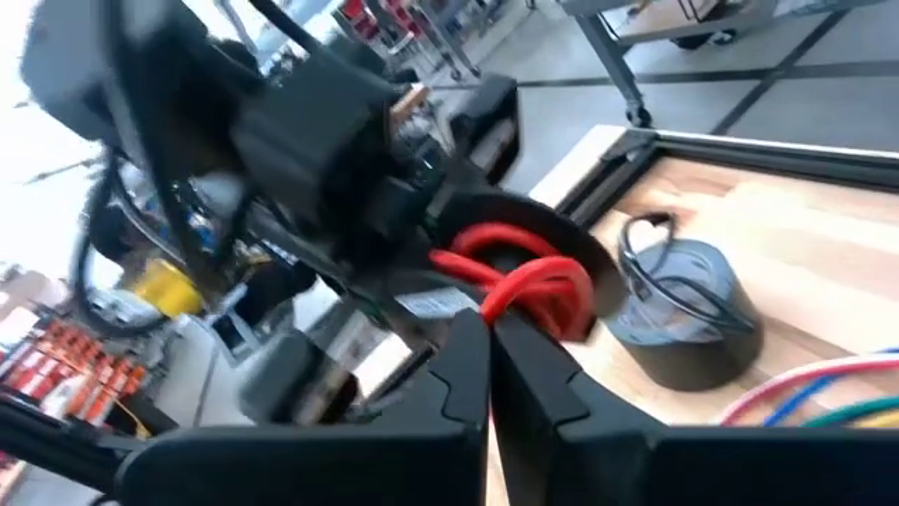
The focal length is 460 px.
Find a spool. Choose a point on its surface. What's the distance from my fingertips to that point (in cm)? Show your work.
Where the fingertips would meet: pixel (492, 327), depth ≈ 10.9 cm
Spool: pixel (694, 353), depth ≈ 32.9 cm
Ahead = object depth − fingertip depth = 32.9 − 10.9 = 22.0 cm
Right of the fingertips ≈ 16.9 cm
Down from the fingertips ≈ 5.7 cm
Total distance = √(ahead² + right² + down²) = √(22.0² + 16.9² + 5.7²) = 28.3 cm
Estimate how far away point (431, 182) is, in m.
0.19
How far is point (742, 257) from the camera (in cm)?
42.1
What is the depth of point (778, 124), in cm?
155.8
